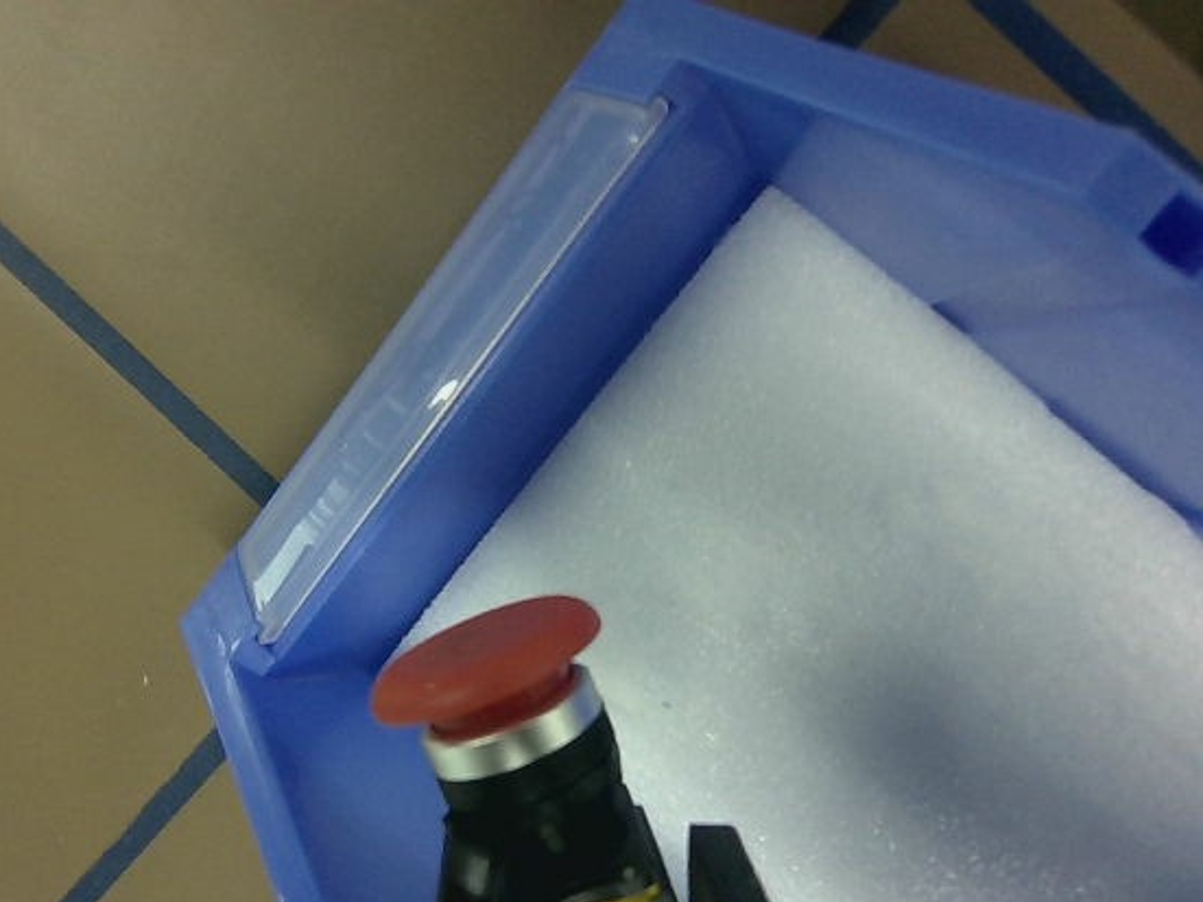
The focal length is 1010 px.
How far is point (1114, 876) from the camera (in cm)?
26.4
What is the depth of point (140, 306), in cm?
31.6
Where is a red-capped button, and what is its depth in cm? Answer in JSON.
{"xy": [492, 671], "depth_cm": 14.8}
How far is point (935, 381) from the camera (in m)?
0.258
